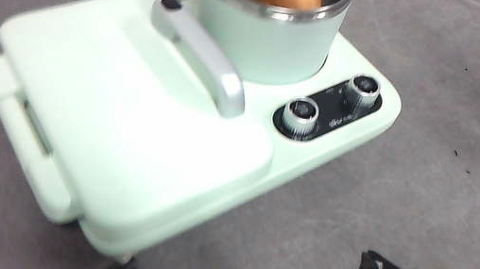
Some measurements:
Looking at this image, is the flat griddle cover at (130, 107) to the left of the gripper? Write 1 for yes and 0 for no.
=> 1
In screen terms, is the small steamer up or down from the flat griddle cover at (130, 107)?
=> up
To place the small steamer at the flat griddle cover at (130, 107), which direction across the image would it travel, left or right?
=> left
